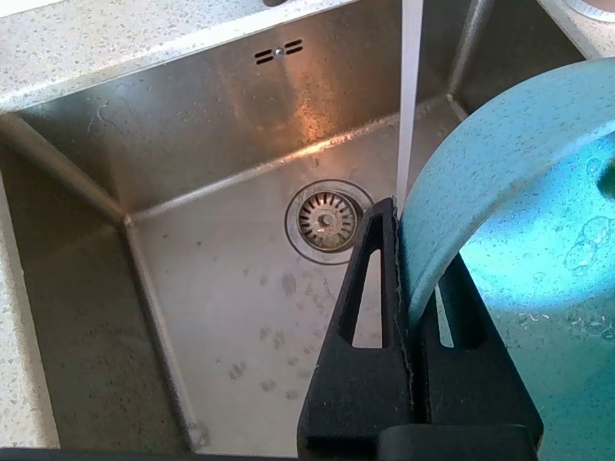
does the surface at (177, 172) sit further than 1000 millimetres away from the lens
No

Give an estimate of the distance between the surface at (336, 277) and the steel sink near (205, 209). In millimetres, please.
198

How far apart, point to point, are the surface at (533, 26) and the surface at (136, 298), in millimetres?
542

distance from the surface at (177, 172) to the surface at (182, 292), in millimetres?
149

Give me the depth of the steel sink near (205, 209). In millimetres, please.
605

